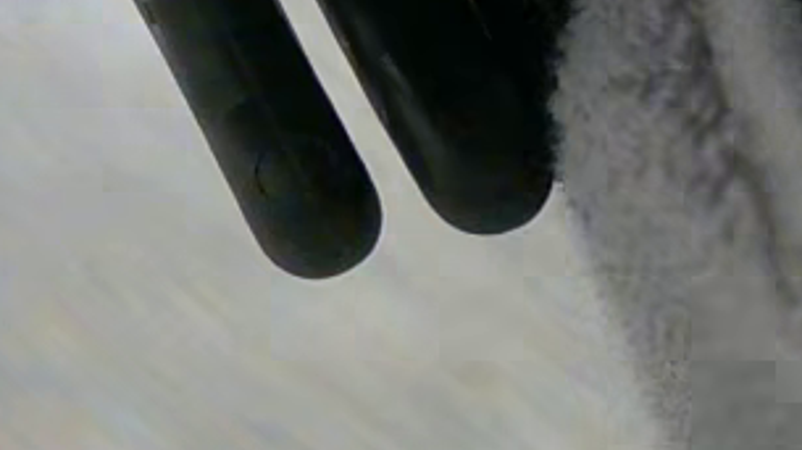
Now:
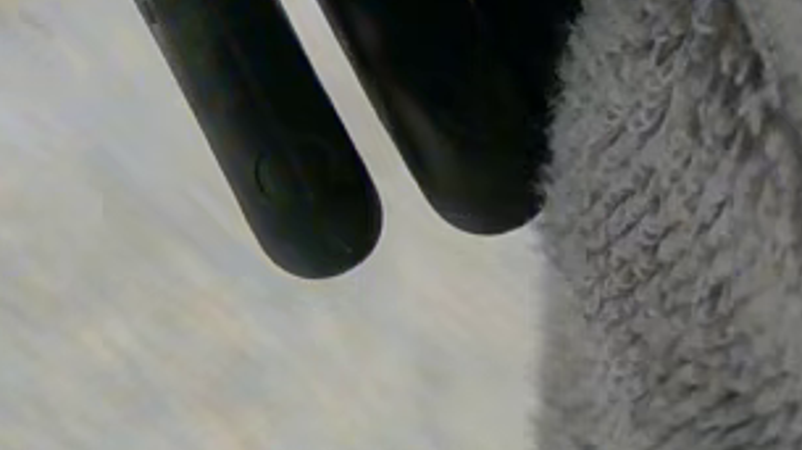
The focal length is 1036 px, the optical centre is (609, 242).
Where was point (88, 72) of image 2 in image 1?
out of view
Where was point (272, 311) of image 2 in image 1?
out of view
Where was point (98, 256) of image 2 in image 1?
out of view
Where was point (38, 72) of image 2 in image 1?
out of view
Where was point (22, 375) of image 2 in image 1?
out of view
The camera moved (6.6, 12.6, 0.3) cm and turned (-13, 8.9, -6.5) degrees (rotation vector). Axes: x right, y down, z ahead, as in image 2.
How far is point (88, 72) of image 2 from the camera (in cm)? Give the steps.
Match in image 1: out of view, so can't triangulate
Depth ≈ 53.7 cm
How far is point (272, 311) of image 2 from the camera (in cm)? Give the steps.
Match in image 1: out of view, so can't triangulate
Depth ≈ 55.4 cm
